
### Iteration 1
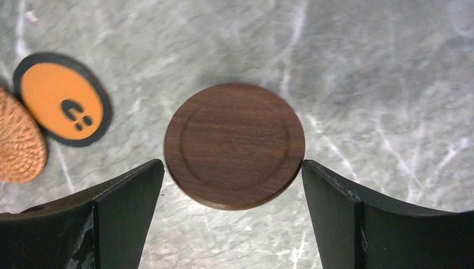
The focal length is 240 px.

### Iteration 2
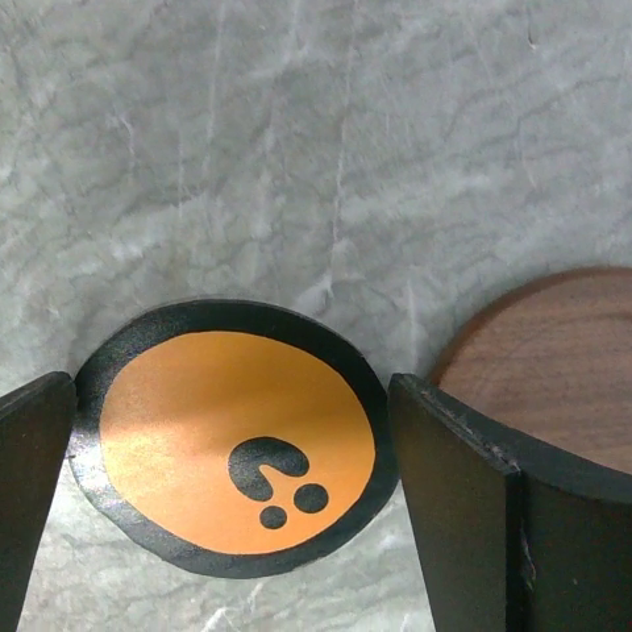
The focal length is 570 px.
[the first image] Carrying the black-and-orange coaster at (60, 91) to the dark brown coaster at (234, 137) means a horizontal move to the right in the frame.
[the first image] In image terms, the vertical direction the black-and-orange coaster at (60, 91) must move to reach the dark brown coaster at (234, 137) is down.
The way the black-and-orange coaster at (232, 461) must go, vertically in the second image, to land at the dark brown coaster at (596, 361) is up.
